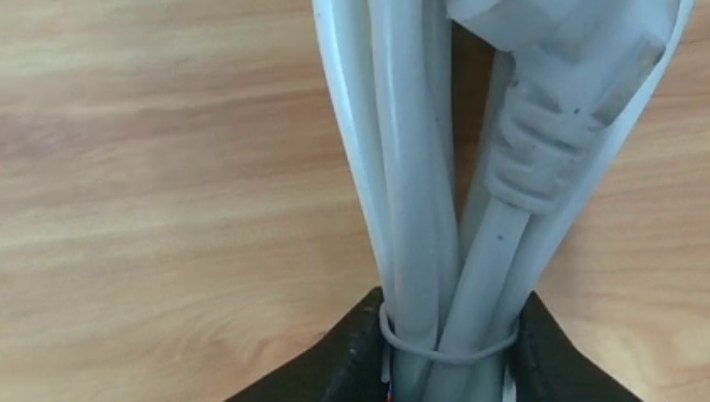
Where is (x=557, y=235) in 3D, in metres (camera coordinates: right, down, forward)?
(0.033, 0.006, 0.115)

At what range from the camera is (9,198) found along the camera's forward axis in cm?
14.9

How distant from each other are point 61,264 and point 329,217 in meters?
0.054

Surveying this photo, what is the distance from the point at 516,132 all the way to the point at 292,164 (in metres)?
0.050

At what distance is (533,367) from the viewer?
99 millimetres

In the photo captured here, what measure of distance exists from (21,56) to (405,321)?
8.0 cm

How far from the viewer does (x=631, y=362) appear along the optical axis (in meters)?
0.161

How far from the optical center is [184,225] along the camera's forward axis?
0.492 ft

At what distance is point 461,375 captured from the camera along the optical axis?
0.398ft

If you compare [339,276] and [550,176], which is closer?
[550,176]

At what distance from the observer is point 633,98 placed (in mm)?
103

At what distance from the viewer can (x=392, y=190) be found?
4.52 inches

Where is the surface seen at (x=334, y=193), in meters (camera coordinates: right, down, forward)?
(-0.003, -0.001, 0.145)

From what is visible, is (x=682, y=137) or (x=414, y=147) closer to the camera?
(x=414, y=147)

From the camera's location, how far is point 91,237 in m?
0.152

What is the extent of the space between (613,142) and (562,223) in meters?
0.015

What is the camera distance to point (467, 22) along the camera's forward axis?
0.100 m

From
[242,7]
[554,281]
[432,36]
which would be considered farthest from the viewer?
[554,281]

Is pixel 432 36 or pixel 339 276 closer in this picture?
pixel 432 36

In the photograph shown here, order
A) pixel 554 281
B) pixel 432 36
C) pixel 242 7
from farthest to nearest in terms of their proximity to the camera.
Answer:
1. pixel 554 281
2. pixel 242 7
3. pixel 432 36

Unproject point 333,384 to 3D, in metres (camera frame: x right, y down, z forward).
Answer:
(-0.002, 0.023, 0.094)

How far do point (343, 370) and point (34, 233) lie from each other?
0.267ft
